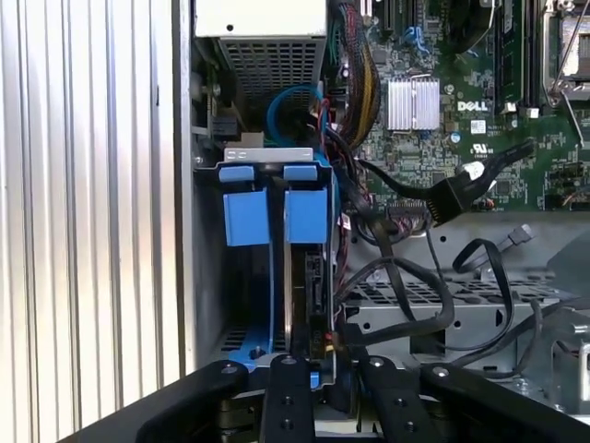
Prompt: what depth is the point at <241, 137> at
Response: The point at <241, 137> sits 21.0 cm from the camera.

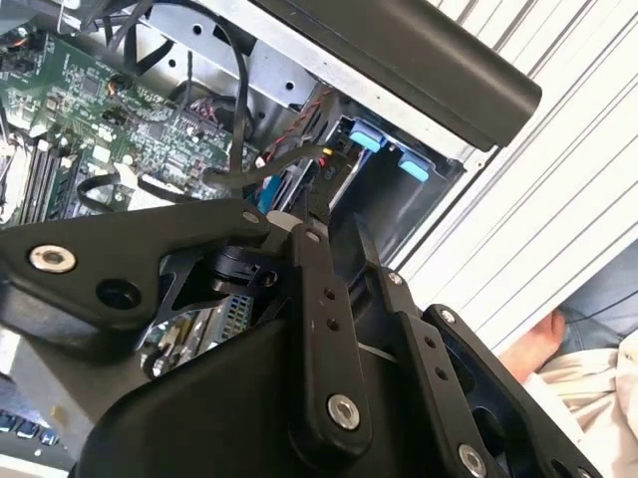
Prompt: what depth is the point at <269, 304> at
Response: The point at <269, 304> sits 11.0 cm from the camera.

